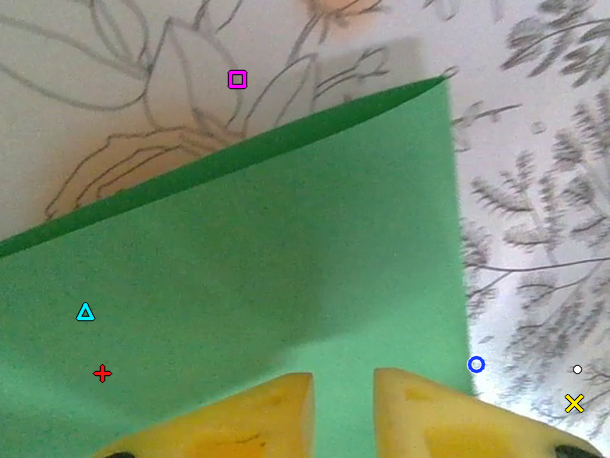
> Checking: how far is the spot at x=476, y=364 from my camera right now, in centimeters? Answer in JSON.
{"estimate_cm": 14}
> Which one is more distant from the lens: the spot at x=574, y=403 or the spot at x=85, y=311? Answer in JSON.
{"estimate": "spot at x=574, y=403"}
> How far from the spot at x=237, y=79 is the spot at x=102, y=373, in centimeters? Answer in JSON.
{"estimate_cm": 5}
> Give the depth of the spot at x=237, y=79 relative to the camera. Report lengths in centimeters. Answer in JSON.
{"estimate_cm": 8}
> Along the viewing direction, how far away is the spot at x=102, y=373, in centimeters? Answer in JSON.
{"estimate_cm": 9}
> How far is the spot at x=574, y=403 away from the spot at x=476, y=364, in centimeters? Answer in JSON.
{"estimate_cm": 7}
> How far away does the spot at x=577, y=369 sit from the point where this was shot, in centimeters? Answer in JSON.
{"estimate_cm": 18}
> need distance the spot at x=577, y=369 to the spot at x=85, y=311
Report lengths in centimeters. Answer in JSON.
{"estimate_cm": 17}
